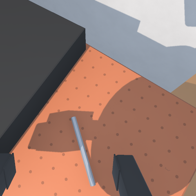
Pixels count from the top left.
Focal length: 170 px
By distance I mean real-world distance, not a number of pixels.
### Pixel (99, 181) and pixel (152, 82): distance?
3.9 inches.

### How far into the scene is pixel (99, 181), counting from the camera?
5.4 inches.

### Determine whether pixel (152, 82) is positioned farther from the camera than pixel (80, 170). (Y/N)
Y.

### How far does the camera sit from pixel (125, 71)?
6.6 inches.

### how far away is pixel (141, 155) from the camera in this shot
5.7 inches.

